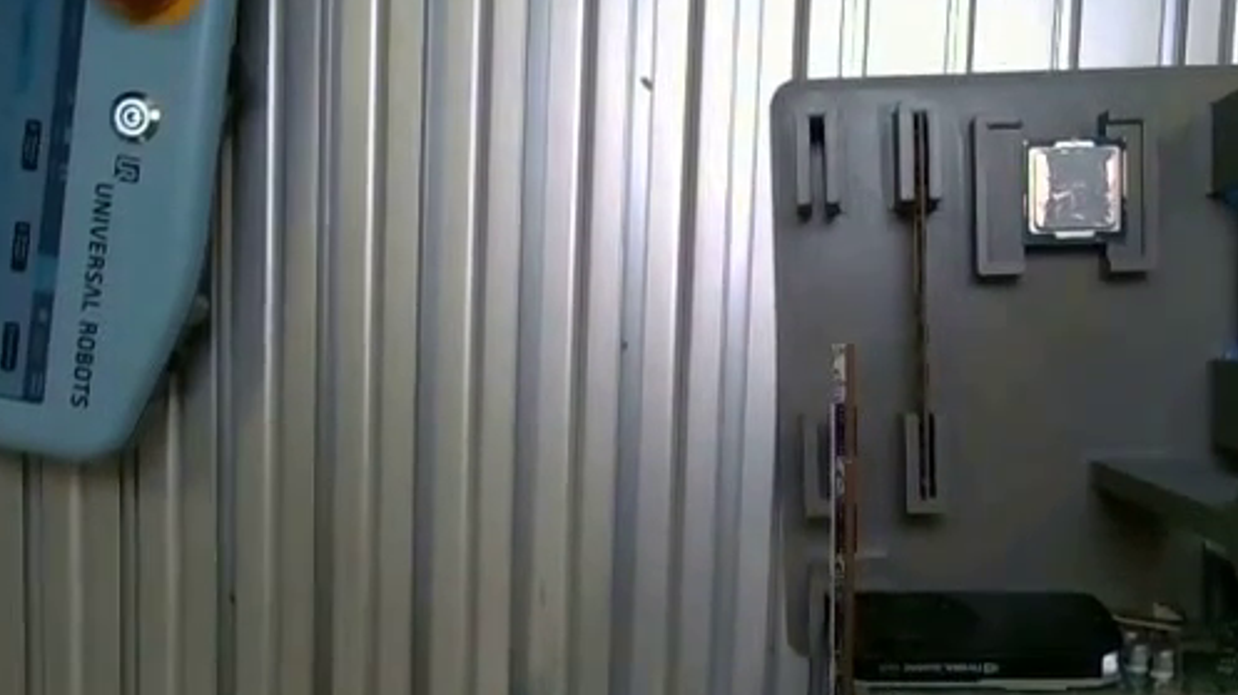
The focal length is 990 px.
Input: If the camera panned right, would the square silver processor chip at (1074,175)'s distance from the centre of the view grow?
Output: No
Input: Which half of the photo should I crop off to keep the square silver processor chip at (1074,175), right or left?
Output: Left
